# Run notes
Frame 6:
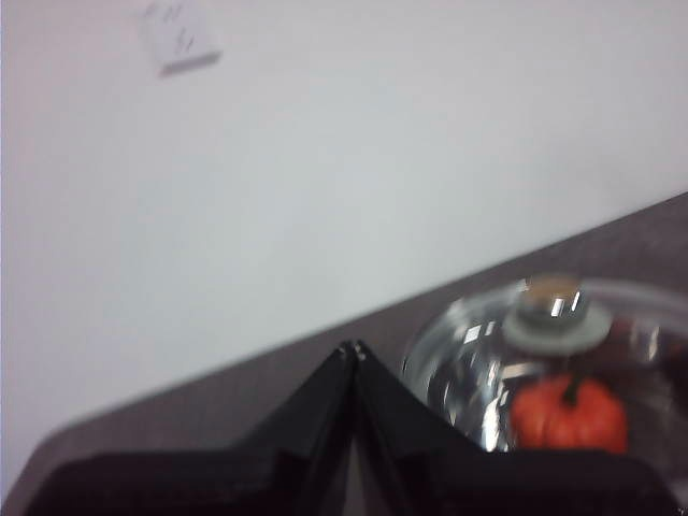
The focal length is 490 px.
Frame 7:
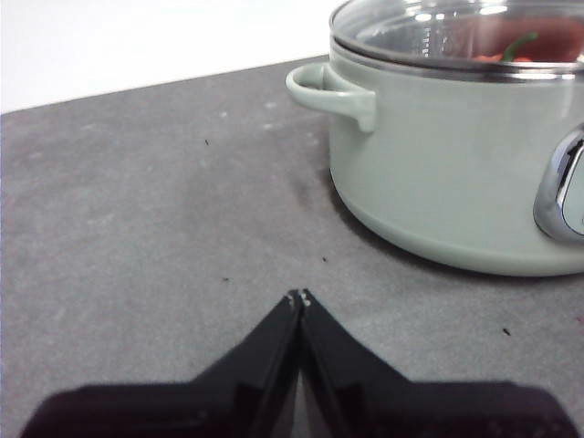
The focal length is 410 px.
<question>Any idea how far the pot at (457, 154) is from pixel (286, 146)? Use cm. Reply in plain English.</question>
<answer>The direct distance between the pot at (457, 154) and pixel (286, 146) works out to 27.1 cm.</answer>
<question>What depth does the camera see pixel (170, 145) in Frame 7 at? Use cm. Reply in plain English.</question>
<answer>From where the picture was taken, pixel (170, 145) in Frame 7 is about 49.7 cm away.</answer>
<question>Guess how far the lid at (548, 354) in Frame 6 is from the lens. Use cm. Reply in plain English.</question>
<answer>From where the picture was taken, the lid at (548, 354) in Frame 6 is about 33.3 cm away.</answer>
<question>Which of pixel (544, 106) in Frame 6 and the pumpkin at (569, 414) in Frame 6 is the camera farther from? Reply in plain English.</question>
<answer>Of pixel (544, 106) in Frame 6 and the pumpkin at (569, 414) in Frame 6, the more remote from the camera is pixel (544, 106) in Frame 6.</answer>
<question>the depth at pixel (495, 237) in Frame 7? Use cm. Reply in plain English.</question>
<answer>Pixel (495, 237) in Frame 7 sits 23.1 cm from the camera.</answer>
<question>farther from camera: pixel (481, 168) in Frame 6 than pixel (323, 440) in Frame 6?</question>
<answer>yes</answer>
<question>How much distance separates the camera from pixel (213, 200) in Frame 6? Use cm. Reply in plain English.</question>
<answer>The camera is separated from pixel (213, 200) in Frame 6 by 74.7 cm.</answer>
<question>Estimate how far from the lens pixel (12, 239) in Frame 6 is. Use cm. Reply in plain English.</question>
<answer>The distance between the camera and pixel (12, 239) in Frame 6 comes out to 68.5 cm.</answer>
